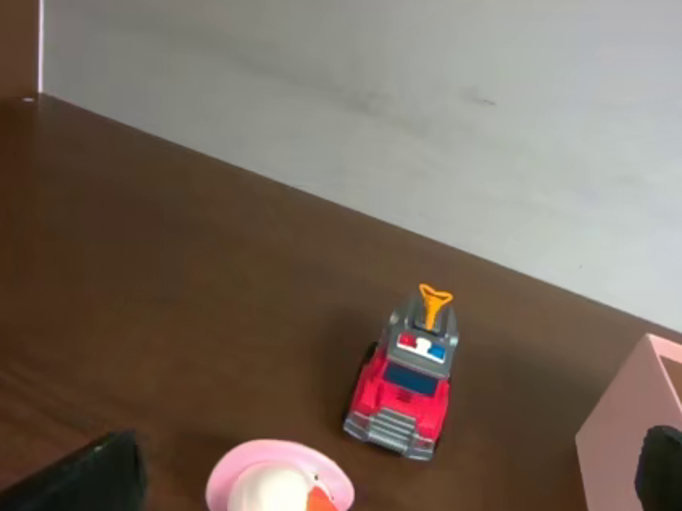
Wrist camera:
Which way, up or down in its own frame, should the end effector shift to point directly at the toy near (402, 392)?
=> down
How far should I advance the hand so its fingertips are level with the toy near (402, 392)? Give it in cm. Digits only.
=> 17.8
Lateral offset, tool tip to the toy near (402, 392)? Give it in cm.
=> right 0.5
